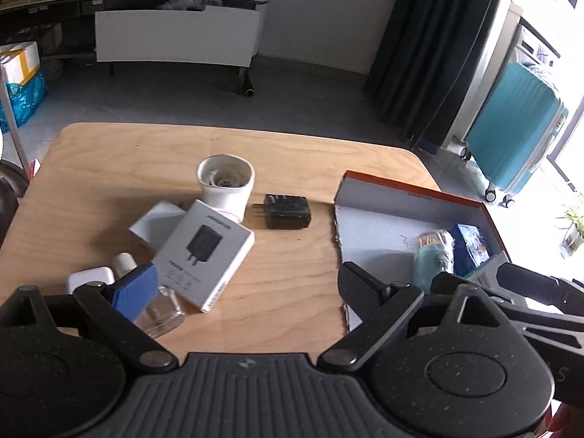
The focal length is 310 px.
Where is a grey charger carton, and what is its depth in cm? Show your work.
Position in the image: (205, 252)
Edges: (176, 292), (226, 218)
Span in the image = sqrt((226 - 176)**2 + (292 - 218)**2) = 89 px
Physical span ~ 7.2 cm
Depth = focal length * physical span / span in the image = 310 * 7.2 / 89 = 25.1 cm
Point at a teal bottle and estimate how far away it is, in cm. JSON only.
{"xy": [432, 250], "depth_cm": 27.7}
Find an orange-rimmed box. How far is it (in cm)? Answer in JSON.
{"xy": [409, 198], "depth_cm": 35.0}
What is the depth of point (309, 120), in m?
1.275
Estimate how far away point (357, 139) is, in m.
1.239
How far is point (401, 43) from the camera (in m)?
1.236
